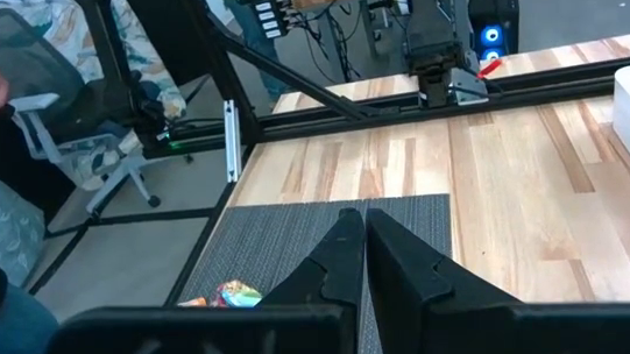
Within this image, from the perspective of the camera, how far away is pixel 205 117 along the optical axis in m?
2.878

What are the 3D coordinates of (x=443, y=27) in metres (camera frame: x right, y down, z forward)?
(0.196, -0.228, 0.560)

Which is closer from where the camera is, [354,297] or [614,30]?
[354,297]

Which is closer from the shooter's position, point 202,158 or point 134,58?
point 202,158

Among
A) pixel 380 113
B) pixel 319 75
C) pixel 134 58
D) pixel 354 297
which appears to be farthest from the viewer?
pixel 134 58

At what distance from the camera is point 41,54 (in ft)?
6.931

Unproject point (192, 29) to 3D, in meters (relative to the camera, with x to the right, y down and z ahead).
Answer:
(-0.199, -0.241, 0.620)

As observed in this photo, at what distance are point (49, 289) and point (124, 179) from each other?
2.622 ft

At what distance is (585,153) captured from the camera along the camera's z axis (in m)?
0.492

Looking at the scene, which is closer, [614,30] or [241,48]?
[241,48]

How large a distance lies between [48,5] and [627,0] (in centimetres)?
372.3

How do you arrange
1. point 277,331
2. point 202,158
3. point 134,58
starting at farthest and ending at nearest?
point 134,58 → point 202,158 → point 277,331

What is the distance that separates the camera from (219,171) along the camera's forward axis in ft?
7.521

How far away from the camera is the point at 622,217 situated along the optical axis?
0.409 m

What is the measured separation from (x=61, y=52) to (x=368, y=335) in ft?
8.358

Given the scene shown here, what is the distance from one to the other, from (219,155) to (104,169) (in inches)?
30.84

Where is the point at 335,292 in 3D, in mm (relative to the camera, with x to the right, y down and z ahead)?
(3, 19, 62)

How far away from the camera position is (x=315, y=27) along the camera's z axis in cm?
168.5

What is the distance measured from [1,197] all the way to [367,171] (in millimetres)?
2183

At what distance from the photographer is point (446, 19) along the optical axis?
55.9cm

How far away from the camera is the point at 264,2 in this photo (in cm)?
168.8

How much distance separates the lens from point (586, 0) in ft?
8.424

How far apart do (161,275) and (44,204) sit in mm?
1148
